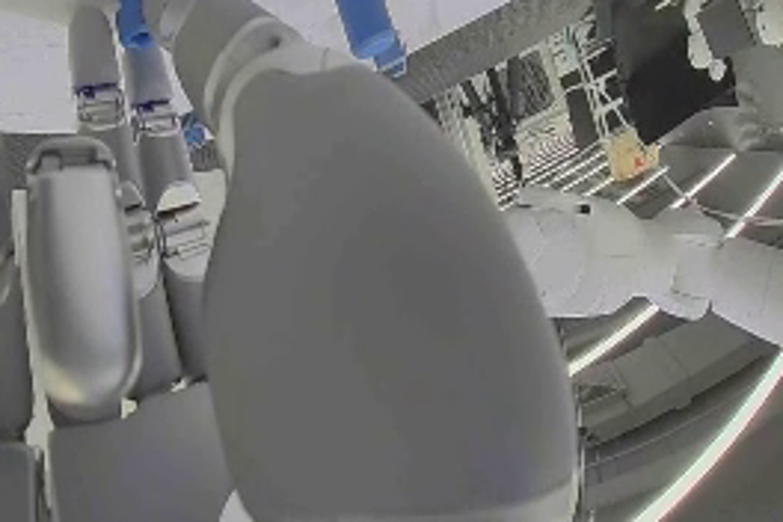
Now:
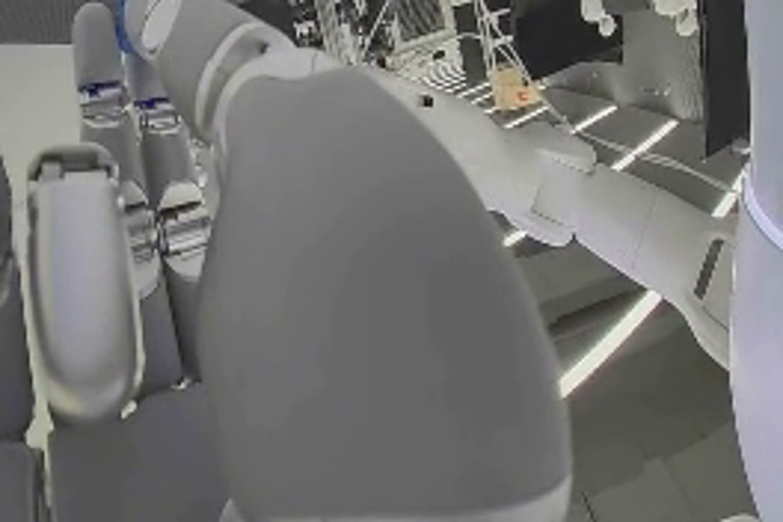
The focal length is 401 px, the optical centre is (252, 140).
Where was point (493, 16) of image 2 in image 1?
[601, 80]
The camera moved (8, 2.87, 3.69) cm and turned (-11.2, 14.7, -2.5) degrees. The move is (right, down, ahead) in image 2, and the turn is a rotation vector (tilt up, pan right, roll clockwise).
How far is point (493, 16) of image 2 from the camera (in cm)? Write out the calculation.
Match in image 1: (601, 80)
Lens distortion: too large to triangulate
Depth ≈ 284.2 cm
